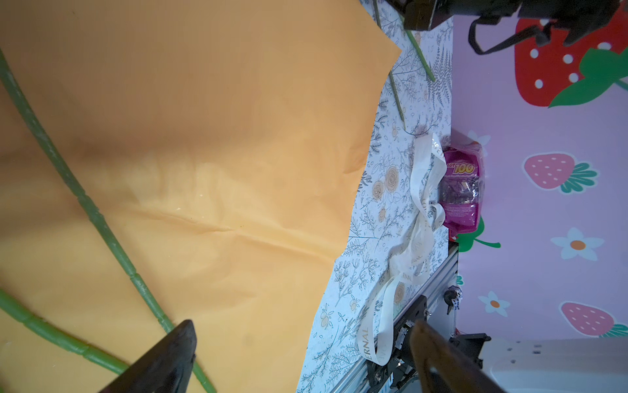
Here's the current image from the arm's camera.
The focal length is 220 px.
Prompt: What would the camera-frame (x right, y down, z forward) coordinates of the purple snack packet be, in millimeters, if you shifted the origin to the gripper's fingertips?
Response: [301, -94, 321]

